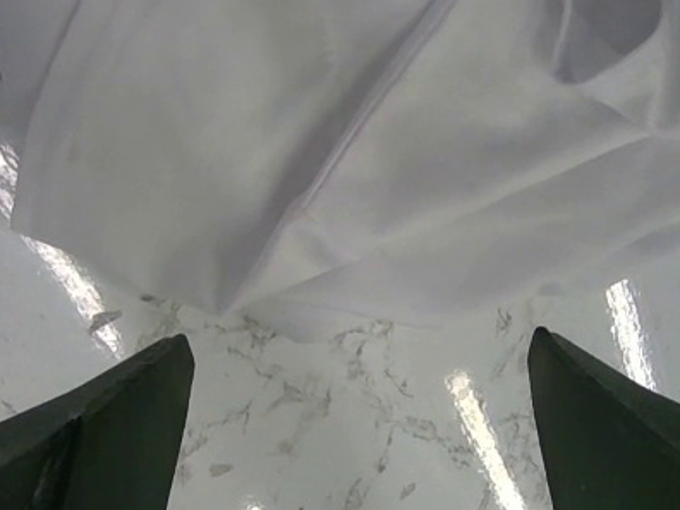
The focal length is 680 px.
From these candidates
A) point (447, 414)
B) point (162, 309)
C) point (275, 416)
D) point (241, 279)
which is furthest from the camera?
point (447, 414)

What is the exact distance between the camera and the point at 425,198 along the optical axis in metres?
0.271

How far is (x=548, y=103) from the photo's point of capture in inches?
11.58

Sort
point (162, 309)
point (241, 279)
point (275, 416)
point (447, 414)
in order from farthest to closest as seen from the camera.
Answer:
1. point (447, 414)
2. point (275, 416)
3. point (162, 309)
4. point (241, 279)

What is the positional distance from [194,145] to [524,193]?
14.1 cm

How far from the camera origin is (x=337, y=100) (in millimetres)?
269

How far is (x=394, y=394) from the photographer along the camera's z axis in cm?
33.0

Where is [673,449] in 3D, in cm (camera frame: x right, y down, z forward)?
(4.3, 2.5, 8.5)

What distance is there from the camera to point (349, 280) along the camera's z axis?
27.6 cm

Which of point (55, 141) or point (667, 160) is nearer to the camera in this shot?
point (55, 141)

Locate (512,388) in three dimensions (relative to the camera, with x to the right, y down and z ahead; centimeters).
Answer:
(9.3, 7.2, 35.7)

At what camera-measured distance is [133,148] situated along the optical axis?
247mm

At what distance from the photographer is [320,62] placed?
0.266 meters

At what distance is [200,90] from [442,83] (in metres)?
0.096

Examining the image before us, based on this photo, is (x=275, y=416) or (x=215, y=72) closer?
(x=215, y=72)

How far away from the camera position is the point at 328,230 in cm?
25.6

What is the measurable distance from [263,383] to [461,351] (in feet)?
0.332

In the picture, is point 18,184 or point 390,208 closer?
point 18,184

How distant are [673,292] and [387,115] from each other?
0.221 m

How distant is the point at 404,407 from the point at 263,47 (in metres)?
0.184

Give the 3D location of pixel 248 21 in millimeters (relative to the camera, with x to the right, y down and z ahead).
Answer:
(-34, -86, 251)

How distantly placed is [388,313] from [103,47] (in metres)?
0.149

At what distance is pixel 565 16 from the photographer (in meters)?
0.279
